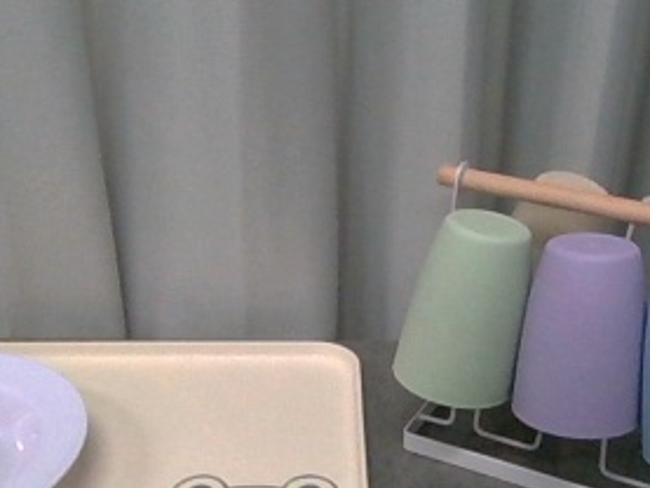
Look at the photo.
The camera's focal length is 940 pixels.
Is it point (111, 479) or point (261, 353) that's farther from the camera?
point (261, 353)
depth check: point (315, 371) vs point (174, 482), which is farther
point (315, 371)
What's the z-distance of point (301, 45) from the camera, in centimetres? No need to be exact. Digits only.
68
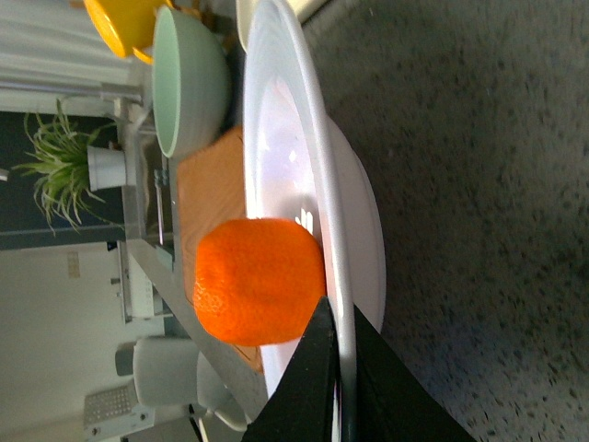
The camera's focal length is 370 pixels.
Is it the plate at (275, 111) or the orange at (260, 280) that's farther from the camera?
plate
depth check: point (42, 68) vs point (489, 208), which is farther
point (42, 68)
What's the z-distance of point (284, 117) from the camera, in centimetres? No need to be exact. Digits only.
20
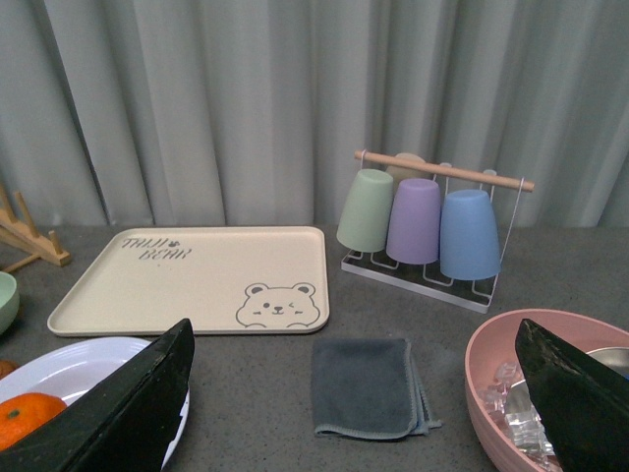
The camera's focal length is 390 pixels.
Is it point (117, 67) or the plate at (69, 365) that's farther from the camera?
point (117, 67)
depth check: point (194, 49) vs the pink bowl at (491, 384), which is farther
point (194, 49)
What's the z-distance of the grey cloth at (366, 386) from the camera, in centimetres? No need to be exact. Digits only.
43
